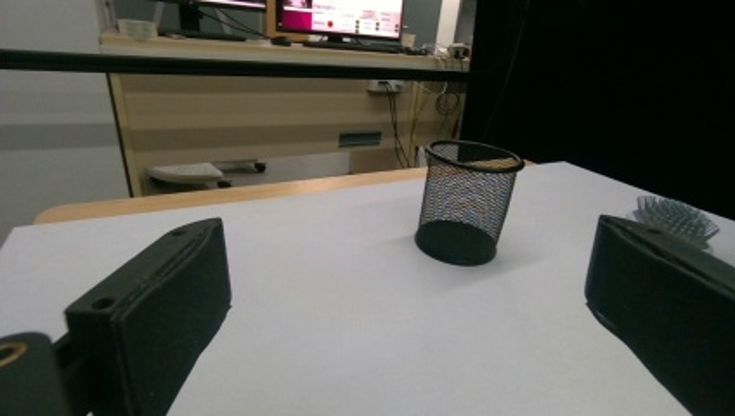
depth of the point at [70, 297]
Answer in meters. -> 0.268
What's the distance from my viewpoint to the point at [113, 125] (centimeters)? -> 118.6
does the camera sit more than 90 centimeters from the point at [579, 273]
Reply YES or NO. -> NO
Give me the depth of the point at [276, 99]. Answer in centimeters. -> 143.0
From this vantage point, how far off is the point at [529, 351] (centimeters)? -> 25.8
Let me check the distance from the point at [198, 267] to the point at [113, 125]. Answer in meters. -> 1.382
